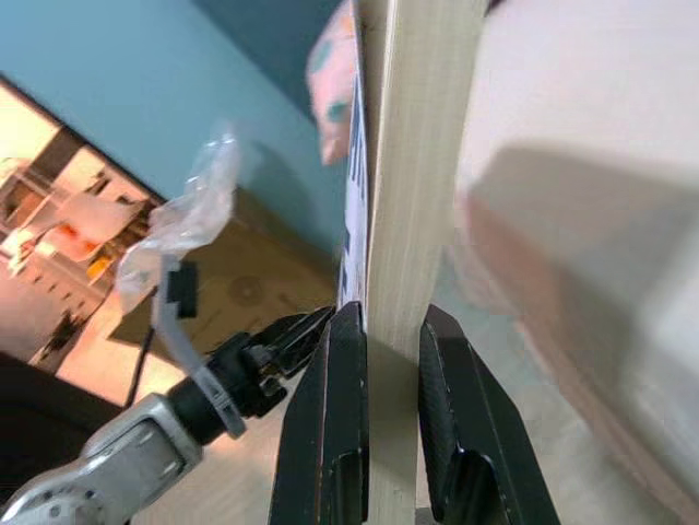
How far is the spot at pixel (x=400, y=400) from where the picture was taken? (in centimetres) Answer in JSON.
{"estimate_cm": 9.1}
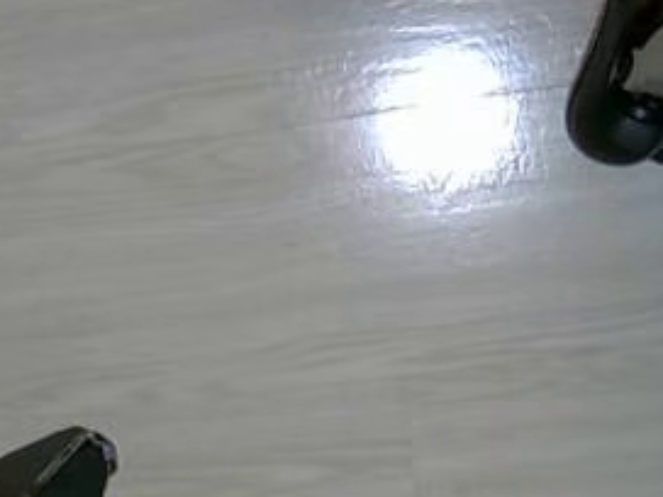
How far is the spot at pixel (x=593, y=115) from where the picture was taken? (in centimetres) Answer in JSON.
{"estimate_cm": 60.3}
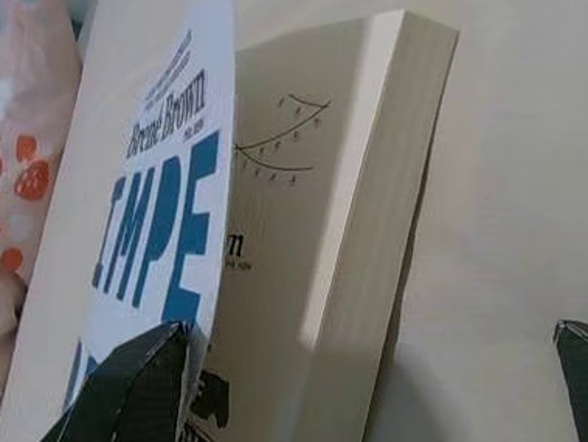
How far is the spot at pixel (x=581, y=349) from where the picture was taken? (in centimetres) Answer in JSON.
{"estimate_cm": 9.4}
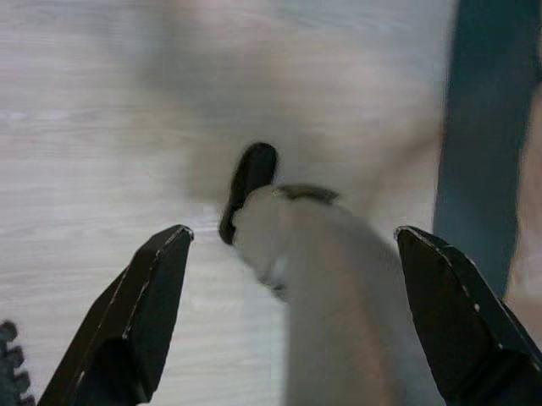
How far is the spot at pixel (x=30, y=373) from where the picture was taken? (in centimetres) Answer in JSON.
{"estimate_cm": 65.4}
